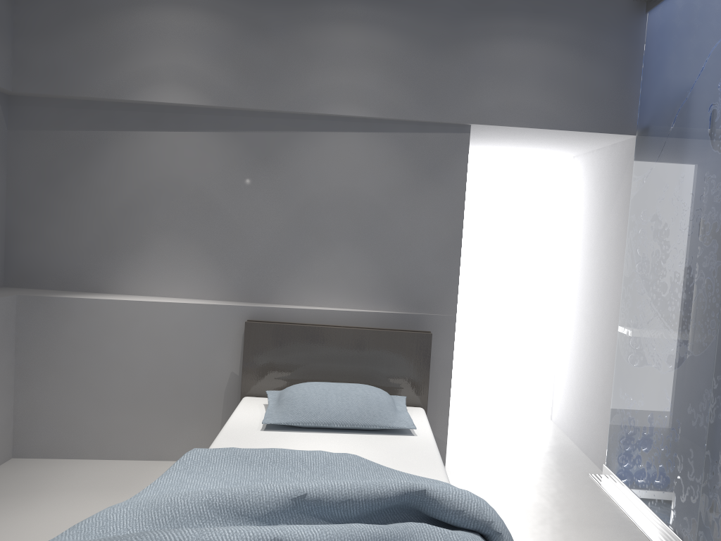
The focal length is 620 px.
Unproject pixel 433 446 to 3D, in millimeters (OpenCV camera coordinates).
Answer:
(325, 787, 2787)

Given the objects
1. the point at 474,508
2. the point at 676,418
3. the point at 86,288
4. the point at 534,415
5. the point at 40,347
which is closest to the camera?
the point at 474,508

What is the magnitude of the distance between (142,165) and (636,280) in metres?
2.85

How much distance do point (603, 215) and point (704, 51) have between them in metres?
1.31

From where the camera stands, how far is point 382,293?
3.63m

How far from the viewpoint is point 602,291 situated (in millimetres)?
3950

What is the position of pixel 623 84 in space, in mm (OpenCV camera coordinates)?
(1494, -1054, 3547)

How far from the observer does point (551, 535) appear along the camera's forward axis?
2.93 m

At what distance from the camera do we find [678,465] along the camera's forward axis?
9.43 feet

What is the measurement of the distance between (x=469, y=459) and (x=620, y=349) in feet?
3.65

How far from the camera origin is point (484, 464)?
3771mm

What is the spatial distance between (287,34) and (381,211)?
3.66 ft

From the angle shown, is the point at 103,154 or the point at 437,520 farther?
the point at 103,154

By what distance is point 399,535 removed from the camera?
1775mm

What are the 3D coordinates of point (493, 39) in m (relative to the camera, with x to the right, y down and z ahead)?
(0.75, -1.30, 3.50)

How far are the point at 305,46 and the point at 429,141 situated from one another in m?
0.87

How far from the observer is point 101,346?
11.2ft

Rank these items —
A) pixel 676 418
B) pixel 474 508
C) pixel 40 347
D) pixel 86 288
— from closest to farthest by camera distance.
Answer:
pixel 474 508 < pixel 676 418 < pixel 40 347 < pixel 86 288

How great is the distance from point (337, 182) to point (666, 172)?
68.3 inches

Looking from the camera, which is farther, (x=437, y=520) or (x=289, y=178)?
(x=289, y=178)

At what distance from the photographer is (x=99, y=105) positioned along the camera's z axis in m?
3.56

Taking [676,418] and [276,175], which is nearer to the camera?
[676,418]

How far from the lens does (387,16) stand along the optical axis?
3477mm
